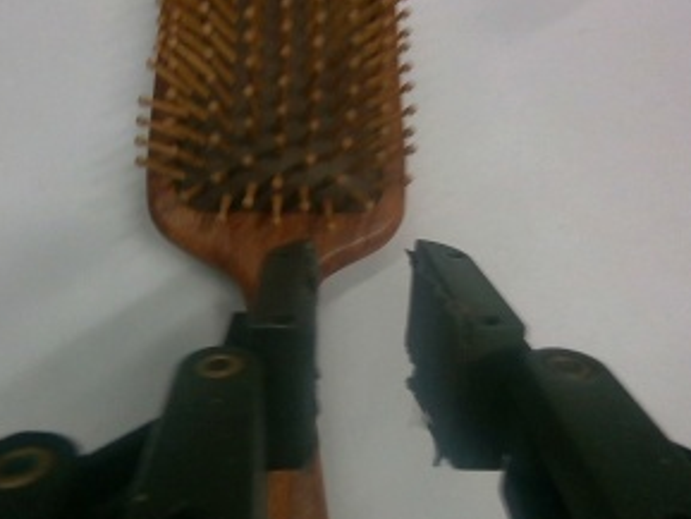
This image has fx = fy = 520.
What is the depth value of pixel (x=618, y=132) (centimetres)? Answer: Roughly 20.9 cm
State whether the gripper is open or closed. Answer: The gripper is open.
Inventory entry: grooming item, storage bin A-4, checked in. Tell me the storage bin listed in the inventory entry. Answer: The storage bin listed is A-4.
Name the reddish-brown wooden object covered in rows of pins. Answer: It is a paddle hairbrush.
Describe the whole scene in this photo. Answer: A wooden paddle hairbrush lies bristles-up on a plain white surface. In the foreground, the two dark jaws of a gripper reach in, with the left one overlapping the brush's handle.
